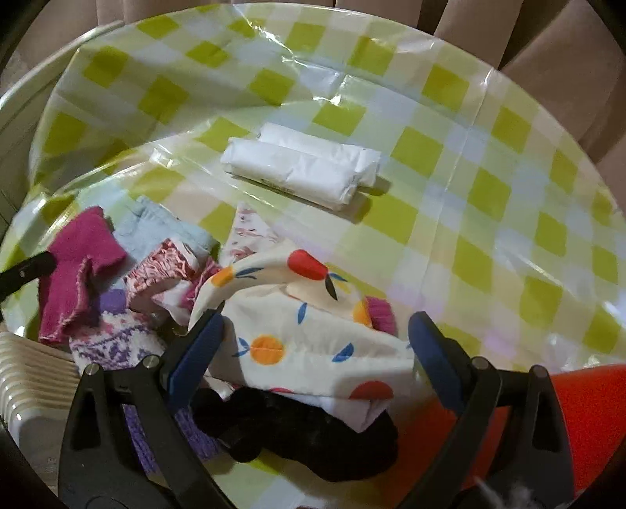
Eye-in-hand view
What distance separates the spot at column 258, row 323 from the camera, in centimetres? 10.4 centimetres or so.
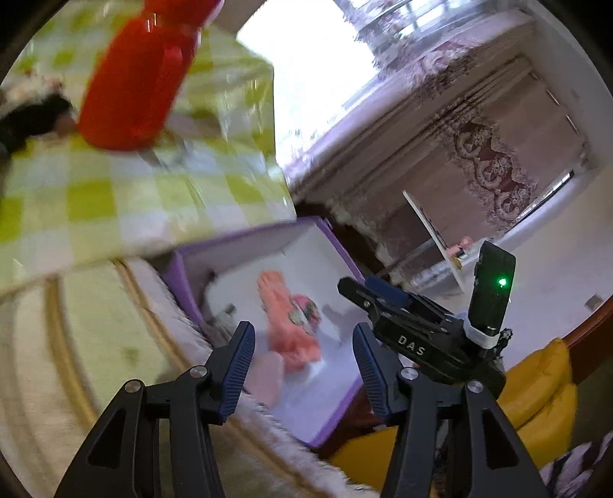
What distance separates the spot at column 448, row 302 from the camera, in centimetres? 150.7 centimetres or so.
